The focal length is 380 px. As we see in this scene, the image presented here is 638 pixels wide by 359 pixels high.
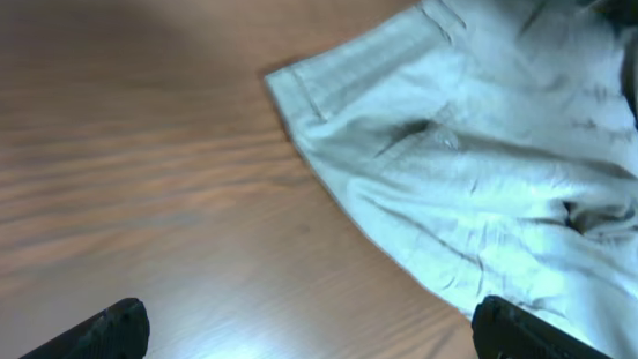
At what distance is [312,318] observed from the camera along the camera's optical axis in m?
0.298

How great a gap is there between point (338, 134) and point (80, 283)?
0.718 ft

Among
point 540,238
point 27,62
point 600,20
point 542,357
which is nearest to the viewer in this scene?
point 542,357

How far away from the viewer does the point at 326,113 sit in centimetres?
32.4

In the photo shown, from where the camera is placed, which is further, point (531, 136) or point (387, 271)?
point (531, 136)

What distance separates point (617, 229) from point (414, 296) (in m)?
0.273

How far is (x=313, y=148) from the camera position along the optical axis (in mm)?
315

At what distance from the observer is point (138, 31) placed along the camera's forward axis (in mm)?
264

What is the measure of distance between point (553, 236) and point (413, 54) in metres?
0.249

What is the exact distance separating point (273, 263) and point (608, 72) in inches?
19.53

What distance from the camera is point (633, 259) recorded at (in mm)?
431

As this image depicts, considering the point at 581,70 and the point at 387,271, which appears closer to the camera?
the point at 387,271

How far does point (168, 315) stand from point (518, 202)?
1.154 feet

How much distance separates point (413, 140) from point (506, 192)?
123 mm

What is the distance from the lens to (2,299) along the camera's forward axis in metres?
0.214

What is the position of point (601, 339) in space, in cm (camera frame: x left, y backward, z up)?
(-30.8, -40.8, -17.5)

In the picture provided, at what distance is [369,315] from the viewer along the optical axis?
321 mm

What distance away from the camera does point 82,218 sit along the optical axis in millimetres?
236

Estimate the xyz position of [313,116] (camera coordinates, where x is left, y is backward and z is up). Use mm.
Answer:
(5, -318, 54)

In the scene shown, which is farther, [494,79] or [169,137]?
[494,79]

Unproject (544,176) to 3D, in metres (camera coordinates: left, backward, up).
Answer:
(-0.245, -0.409, 0.004)

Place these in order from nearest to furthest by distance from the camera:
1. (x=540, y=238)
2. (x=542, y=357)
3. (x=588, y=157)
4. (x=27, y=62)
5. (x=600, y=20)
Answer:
1. (x=542, y=357)
2. (x=27, y=62)
3. (x=540, y=238)
4. (x=588, y=157)
5. (x=600, y=20)

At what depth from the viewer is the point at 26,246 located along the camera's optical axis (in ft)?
0.728
